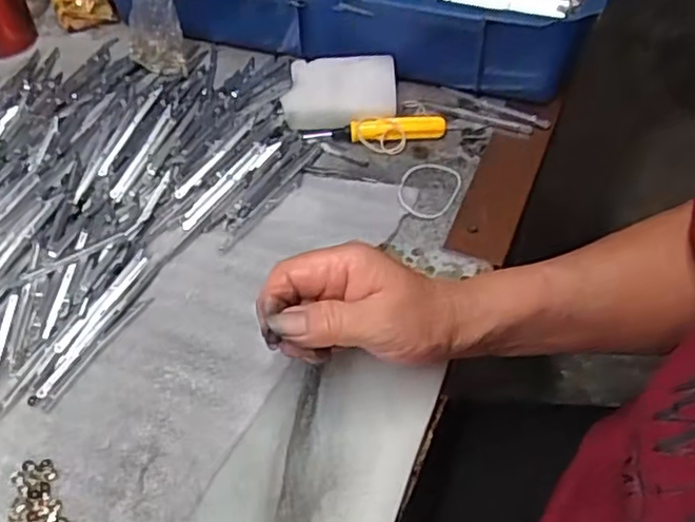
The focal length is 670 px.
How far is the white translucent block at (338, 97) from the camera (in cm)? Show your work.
Edge pixels: (280, 99), (396, 92)
Actual span across the view ≈ 9.1 cm
Span in the image = √((396 − 280)² + (99 − 92)²) = 116 px
Depth = focal length × actual span ÷ span in the image = 670 × 9.1 ÷ 116 = 52.6 cm
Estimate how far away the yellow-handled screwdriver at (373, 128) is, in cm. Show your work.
Edge pixels: (300, 134), (447, 126)
Actual span across the view ≈ 11.0 cm
Span in the image = √((447 − 300)² + (134 − 126)²) = 147 px
Depth = focal length × actual span ÷ span in the image = 670 × 11.0 ÷ 147 = 50.1 cm
